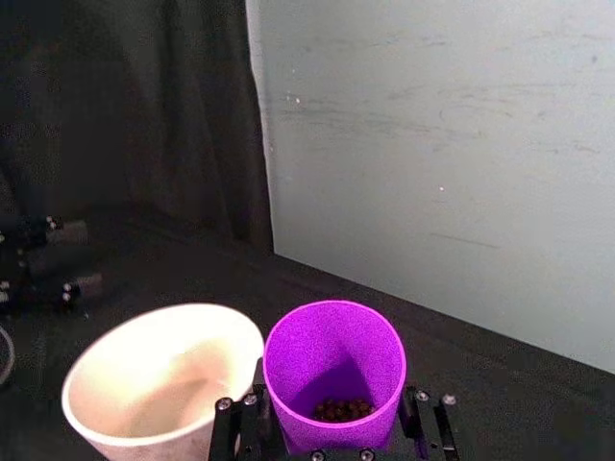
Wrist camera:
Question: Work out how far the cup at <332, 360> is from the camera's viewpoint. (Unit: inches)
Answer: 6.5 inches

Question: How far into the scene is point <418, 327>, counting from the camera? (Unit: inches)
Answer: 15.7 inches

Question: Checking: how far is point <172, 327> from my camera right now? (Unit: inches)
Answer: 12.6 inches

